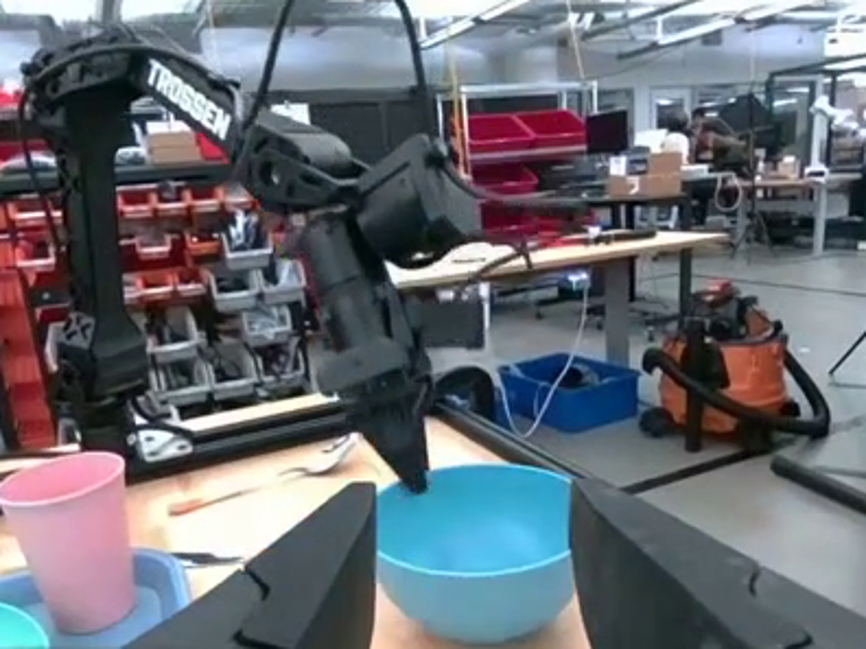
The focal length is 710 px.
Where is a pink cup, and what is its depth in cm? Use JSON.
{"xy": [88, 556], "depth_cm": 45.1}
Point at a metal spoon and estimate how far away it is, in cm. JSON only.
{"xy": [337, 451], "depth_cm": 74.5}
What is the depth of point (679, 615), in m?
0.072
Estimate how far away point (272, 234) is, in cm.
223.7
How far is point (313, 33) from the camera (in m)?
4.801
